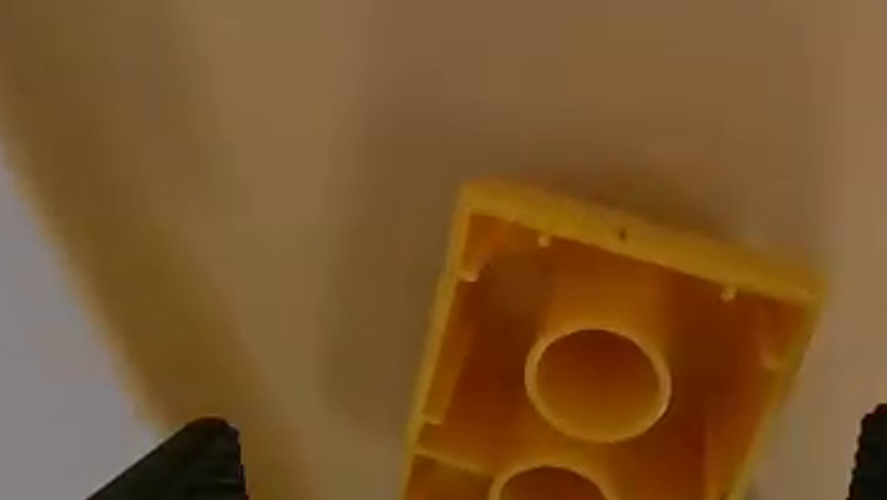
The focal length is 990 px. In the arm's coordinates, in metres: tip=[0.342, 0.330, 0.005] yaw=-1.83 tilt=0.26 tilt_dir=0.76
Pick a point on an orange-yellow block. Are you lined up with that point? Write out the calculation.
Orange-yellow block: at (591, 447)
Where the gripper would land: (551, 468)
Offset right in the picture ≈ 0.003 m
Offset up in the picture ≈ 0.002 m
Picture right, in the arm's axes = (cos(yaw), sin(yaw)) = (cos(-1.83), sin(-1.83)) = (-0.256, -0.967)
Picture up, in the arm's axes = (-sin(yaw), cos(yaw)) = (0.967, -0.256)
Move = offset right × picture right + offset up × picture up = 0.003 × (-0.256, -0.967) + 0.002 × (0.967, -0.256) = (0.001, -0.003) m
Goal = tip + move = (0.342, 0.330) + (0.001, -0.003) = (0.343, 0.327) m
Length of the move = √(0.001² + (-0.003)²) = 0.003 m
Lined up (within 0.02 m)? 0.003 < 0.02, so yes
